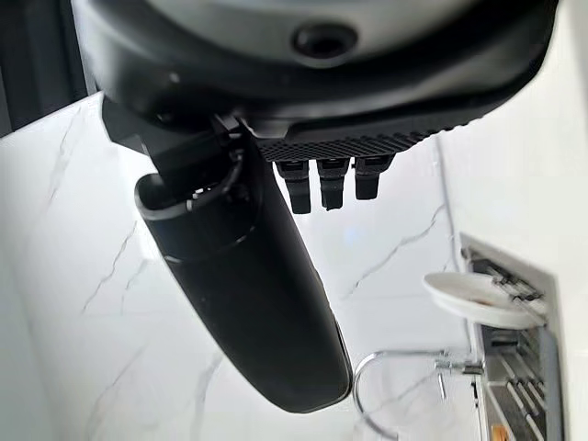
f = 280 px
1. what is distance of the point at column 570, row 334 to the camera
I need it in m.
About 0.249 m.
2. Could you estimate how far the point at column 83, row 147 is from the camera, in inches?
About 41.9 in.
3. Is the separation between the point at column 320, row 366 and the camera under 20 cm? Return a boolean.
True
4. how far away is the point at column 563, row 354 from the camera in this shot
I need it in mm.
About 267 mm.
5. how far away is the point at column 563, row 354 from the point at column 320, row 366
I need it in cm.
About 32.8 cm.
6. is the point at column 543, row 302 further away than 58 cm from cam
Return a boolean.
False
